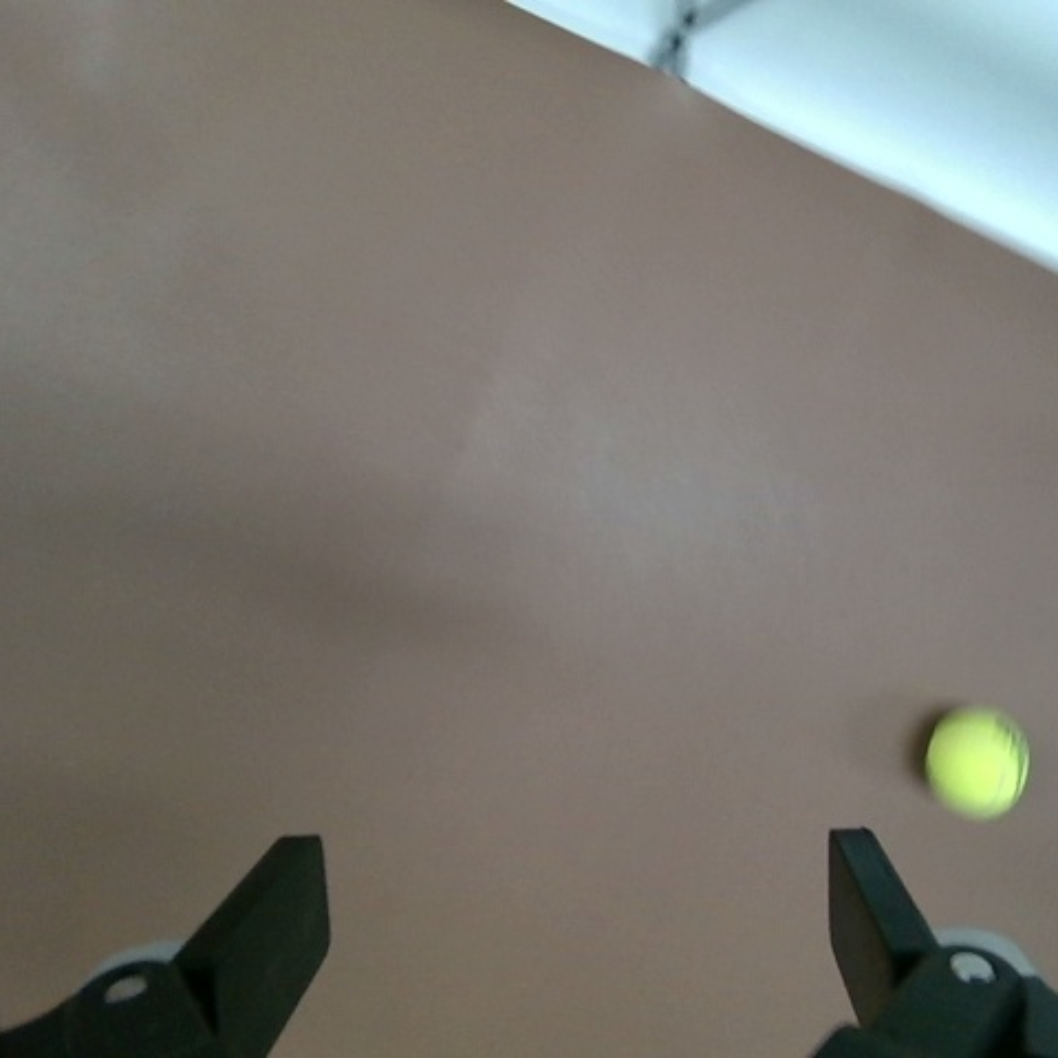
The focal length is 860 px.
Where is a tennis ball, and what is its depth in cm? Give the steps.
Location: (975, 759)
Endpoints: (926, 763), (1028, 763)
Size in the image = 1028 − 926 = 102 px
Actual size ≈ 6.7 cm
Distance = focal length × actual size ÷ size in the image = 860 × 6.7 ÷ 102 = 56.5 cm
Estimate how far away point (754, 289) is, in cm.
58.5
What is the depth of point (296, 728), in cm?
55.8
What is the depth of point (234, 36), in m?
0.53
